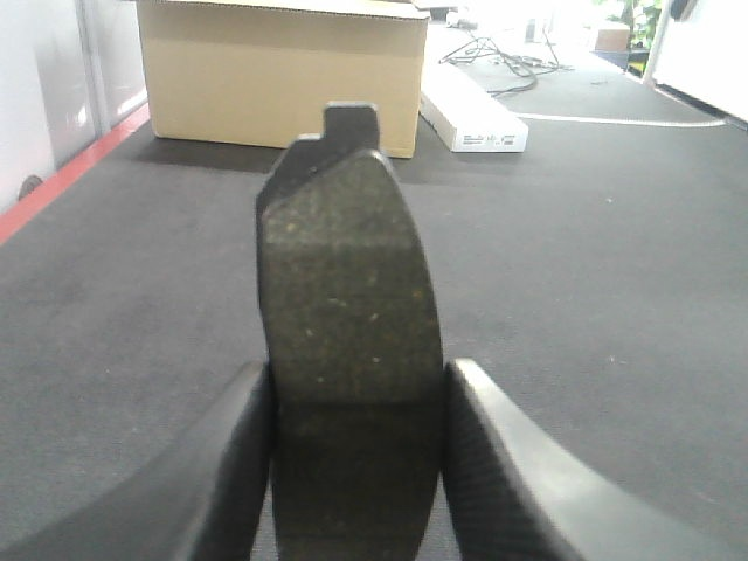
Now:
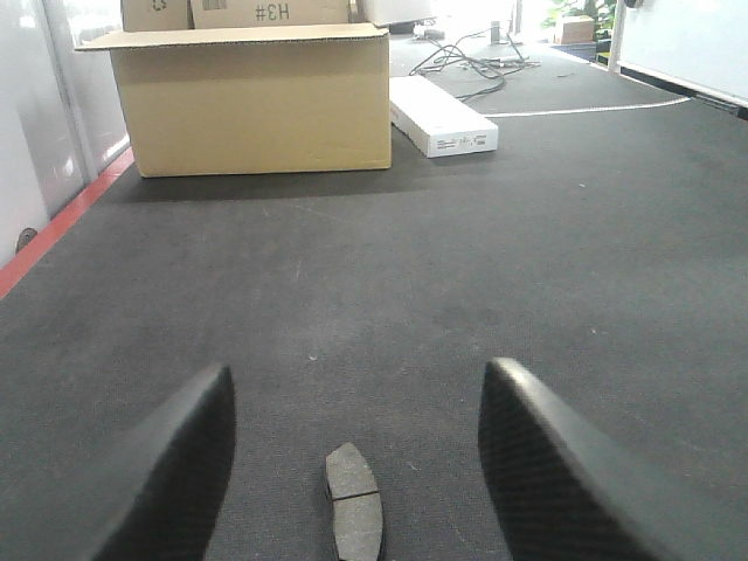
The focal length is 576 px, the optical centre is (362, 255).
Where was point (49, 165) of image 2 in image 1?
[62, 112]
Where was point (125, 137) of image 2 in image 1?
[143, 92]
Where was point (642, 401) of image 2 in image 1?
[658, 442]
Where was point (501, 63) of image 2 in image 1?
[535, 62]
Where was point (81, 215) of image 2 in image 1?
[89, 168]
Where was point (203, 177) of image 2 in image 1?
[219, 143]
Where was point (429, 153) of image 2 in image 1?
[454, 147]
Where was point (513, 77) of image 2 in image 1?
[545, 78]
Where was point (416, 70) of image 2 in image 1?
[446, 59]
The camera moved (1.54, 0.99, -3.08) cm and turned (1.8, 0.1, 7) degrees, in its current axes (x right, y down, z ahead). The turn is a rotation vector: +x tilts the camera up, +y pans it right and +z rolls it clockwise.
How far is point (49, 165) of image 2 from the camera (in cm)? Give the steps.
In image 1: (62, 112)
Lens distortion: small
Corrected for the turn = (62, 112) rotated by (-1.8, -0.1, -7) degrees = (49, 168)
Disparity in y = 168 - 165 = 3 px, too small to triangulate
Depth by eye: about 95.8 cm
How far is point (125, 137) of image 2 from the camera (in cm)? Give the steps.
In image 1: (143, 92)
Lens distortion: small
Corrected for the turn = (143, 92) rotated by (-1.8, -0.1, -7) degrees = (127, 139)
Disparity in x = 127 - 125 = 2 px, too small to triangulate
Depth by eye: about 126.5 cm
